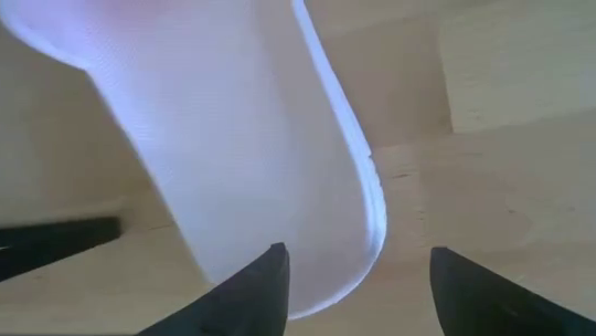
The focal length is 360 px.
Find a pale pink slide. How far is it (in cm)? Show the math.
Pixel: (208, 70)
Opposite edges: (146, 167), (315, 32)
Size in pixels = sqrt((315 - 146)^2 + (167 - 32)^2) = 216 px
Real size ≈ 9.9 cm
Depth = focal length * real size / size in pixels = 360 * 9.9 / 216 = 16.5 cm
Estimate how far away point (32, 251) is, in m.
0.13
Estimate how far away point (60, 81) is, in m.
0.18
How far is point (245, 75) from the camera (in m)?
0.15
